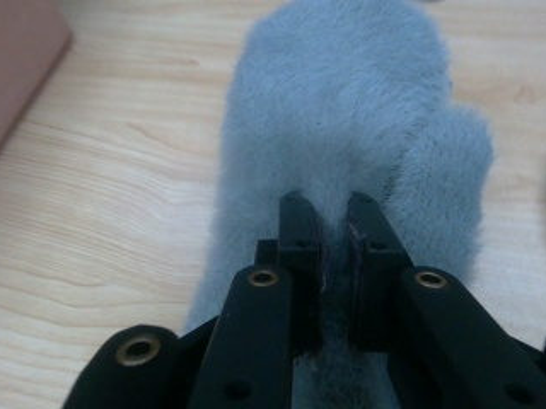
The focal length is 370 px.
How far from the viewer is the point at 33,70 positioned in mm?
244

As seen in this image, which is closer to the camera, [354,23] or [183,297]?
[354,23]

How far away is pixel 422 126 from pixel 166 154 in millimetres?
150

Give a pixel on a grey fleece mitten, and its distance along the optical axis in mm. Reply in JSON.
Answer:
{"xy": [354, 111], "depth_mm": 105}

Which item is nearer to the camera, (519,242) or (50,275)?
(519,242)

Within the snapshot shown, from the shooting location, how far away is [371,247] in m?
0.075

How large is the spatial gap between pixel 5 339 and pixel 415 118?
0.197 m

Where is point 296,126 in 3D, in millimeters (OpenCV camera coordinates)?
(6, -21, 102)

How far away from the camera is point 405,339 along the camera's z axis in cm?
6.6

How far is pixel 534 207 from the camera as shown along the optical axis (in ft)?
0.568

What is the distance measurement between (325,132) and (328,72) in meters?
0.024

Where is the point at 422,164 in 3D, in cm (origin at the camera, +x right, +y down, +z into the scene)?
(4.3, -1.1, 10.4)

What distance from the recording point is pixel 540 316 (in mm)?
150

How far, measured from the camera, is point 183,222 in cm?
19.2

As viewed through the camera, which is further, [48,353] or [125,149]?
[125,149]

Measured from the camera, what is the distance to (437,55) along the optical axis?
117 mm

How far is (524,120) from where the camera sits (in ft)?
0.649

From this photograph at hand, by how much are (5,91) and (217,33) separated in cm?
13.7
